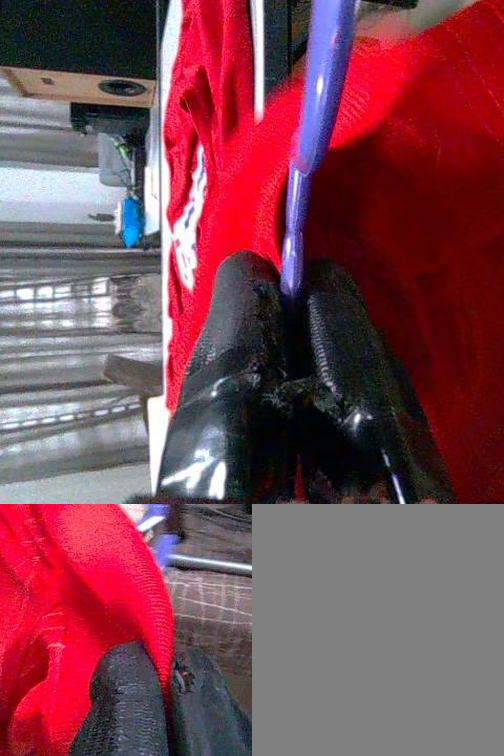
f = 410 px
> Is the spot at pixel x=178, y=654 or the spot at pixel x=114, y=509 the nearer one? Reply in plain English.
I'd say the spot at pixel x=178, y=654.
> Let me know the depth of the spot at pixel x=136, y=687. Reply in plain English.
Its depth is about 0.070 m.
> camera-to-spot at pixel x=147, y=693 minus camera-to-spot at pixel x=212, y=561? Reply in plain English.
Depth difference is -0.709 m.
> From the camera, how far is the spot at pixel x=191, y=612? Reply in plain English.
The camera is 0.715 m from the spot at pixel x=191, y=612.
